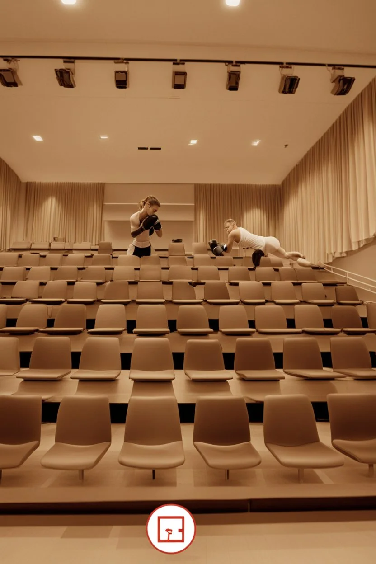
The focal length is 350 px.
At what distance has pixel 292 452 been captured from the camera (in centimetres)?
210

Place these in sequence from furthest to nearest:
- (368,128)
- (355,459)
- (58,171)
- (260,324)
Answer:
(58,171)
(368,128)
(260,324)
(355,459)

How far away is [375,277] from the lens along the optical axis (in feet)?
15.7

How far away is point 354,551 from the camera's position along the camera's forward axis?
152cm

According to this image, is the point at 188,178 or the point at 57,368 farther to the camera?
the point at 188,178

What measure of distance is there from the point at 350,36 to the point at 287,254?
2784 mm

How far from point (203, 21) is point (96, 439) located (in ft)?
14.5

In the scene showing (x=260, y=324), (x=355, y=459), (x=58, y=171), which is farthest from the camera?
(x=58, y=171)

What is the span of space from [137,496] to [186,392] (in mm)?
1230

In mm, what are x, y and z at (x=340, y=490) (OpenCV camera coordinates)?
(771, 1052, 1788)

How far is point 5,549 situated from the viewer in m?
1.50

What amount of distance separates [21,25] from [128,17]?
1.26 meters

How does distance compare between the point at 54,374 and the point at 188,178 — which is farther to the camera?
the point at 188,178

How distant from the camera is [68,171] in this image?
8227mm

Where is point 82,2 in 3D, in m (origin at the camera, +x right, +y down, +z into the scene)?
(-1.13, -2.98, 3.77)

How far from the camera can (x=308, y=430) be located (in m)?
2.26

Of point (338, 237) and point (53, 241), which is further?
point (53, 241)

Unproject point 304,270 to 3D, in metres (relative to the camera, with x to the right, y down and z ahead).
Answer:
(1.66, -0.17, 5.05)

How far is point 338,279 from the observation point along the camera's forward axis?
5461mm

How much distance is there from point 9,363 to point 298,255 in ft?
13.4

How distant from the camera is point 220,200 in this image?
8.96m

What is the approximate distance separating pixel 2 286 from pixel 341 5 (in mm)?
5138

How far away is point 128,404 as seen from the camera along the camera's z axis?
2.37 metres
